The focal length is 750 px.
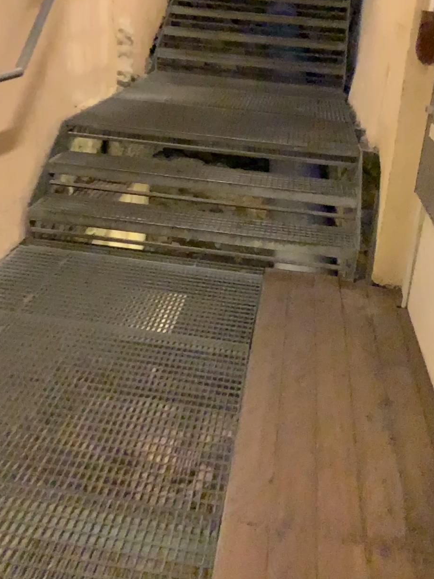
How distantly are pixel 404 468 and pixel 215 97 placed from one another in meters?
3.07

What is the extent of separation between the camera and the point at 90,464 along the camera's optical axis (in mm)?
2178

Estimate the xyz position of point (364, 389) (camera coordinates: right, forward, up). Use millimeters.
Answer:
(513, 2684, -345)

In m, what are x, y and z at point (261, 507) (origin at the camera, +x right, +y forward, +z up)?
(0.12, 2.06, -0.57)

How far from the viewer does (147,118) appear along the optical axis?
168 inches

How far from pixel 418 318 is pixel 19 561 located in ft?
6.26

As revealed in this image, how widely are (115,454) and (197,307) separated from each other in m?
1.05

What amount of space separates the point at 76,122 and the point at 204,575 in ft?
9.63

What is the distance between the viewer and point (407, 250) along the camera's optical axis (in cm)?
332

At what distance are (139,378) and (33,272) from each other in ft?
3.31

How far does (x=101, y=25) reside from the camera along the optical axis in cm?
474

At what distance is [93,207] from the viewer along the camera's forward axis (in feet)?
12.6

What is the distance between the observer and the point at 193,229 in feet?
12.1

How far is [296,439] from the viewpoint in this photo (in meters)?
2.36

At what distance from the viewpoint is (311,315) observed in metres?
3.22

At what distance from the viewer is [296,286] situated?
3488 millimetres

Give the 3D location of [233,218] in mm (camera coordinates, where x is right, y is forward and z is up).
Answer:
(80, 3761, 354)
